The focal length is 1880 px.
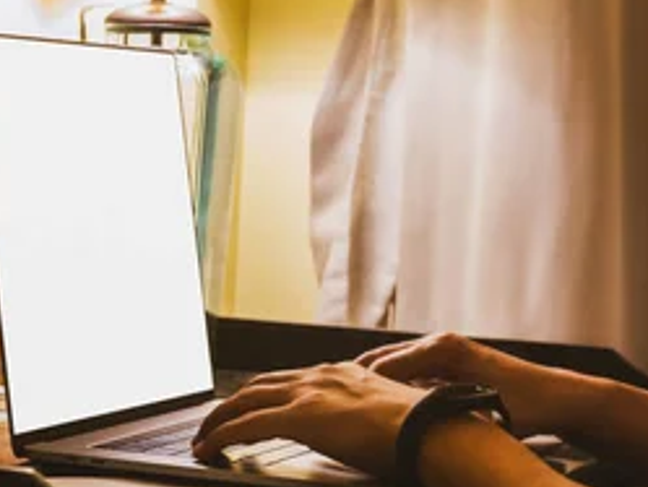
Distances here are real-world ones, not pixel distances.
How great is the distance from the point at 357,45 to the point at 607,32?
1.10ft

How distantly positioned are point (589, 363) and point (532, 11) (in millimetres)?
476

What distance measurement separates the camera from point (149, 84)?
1588 mm

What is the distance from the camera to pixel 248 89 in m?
2.36

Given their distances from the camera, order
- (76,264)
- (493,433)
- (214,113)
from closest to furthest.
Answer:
(493,433) → (76,264) → (214,113)

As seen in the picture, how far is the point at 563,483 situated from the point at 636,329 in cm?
93

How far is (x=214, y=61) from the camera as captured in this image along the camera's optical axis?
1.87 m

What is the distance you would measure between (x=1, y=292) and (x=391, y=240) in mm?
932

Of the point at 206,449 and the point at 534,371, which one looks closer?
the point at 206,449

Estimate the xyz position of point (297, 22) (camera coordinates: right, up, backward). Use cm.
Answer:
(-3, 27, -232)

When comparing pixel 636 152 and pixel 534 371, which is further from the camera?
pixel 636 152

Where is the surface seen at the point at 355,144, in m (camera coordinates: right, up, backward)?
(0.04, 0.12, -2.22)

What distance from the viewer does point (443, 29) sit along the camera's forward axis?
2090mm

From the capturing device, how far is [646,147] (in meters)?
2.04

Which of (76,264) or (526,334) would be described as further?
(526,334)

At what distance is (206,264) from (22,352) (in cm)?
59

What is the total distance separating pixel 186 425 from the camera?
1457mm

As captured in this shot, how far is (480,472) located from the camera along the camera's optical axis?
1.14 m

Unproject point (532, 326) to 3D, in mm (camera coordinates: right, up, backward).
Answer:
(225, -90, -2048)

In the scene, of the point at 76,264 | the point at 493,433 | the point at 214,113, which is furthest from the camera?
the point at 214,113

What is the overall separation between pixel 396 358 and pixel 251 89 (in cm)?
94

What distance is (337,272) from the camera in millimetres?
2209

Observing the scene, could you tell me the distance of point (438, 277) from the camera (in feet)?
6.91
